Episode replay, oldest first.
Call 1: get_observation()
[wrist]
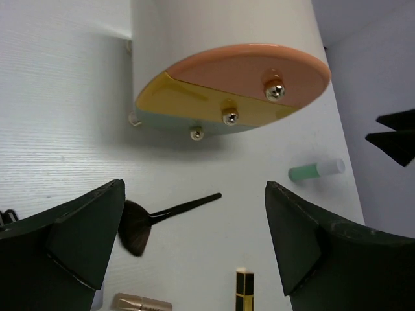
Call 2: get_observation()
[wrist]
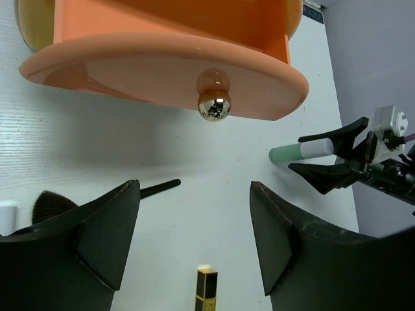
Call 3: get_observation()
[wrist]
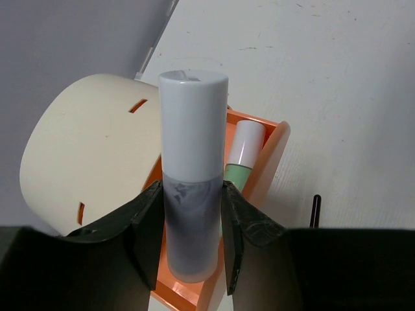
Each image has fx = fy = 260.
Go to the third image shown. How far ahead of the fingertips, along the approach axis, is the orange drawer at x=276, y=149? ~6.2cm.
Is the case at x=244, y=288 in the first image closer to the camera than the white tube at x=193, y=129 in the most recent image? No.
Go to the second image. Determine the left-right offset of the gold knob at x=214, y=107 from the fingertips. Right 1.3cm.
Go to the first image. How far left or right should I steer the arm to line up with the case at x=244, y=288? Right 7.5cm.
